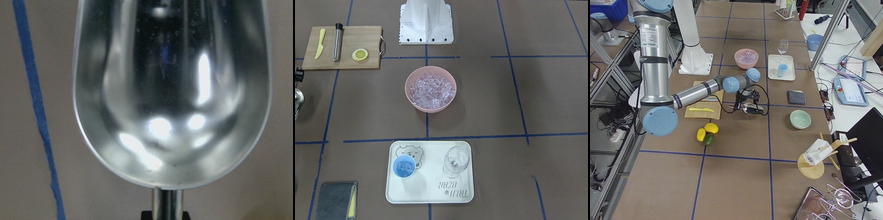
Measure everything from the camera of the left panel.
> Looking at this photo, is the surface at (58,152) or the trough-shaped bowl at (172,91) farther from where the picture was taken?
the surface at (58,152)
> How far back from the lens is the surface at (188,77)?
~14.5 cm
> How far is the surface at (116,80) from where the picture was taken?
~14.8 cm
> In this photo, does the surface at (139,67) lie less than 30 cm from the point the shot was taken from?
yes
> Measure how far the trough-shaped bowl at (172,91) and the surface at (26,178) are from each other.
~18.1 cm
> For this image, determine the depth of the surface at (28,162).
~21.4 cm
